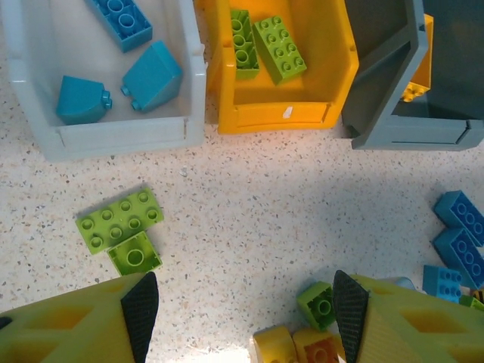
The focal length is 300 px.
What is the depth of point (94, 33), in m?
0.264
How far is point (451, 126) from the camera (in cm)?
30.2
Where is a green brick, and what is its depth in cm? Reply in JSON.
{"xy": [116, 222], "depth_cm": 24.3}
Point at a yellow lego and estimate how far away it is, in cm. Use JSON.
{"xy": [274, 344], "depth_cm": 26.1}
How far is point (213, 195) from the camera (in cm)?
28.0
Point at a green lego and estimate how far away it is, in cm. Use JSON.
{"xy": [277, 49], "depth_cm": 29.2}
